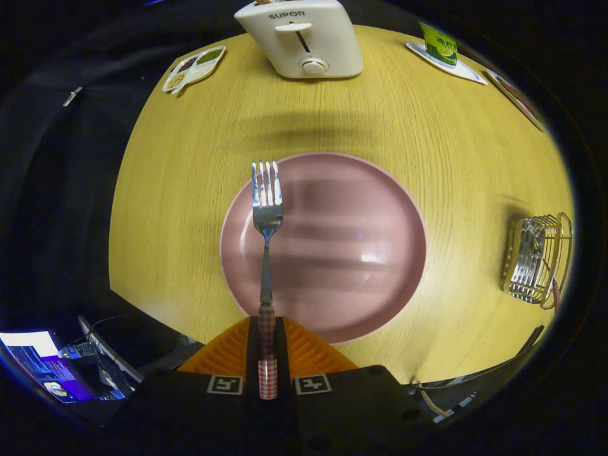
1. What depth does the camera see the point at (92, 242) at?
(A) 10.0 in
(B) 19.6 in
B
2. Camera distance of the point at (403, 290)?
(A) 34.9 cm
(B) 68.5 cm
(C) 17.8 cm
C
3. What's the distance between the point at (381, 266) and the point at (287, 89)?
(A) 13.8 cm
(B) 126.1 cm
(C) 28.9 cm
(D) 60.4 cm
C
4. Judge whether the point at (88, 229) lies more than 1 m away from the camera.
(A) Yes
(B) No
B
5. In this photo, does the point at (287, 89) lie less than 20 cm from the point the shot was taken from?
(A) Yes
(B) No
B
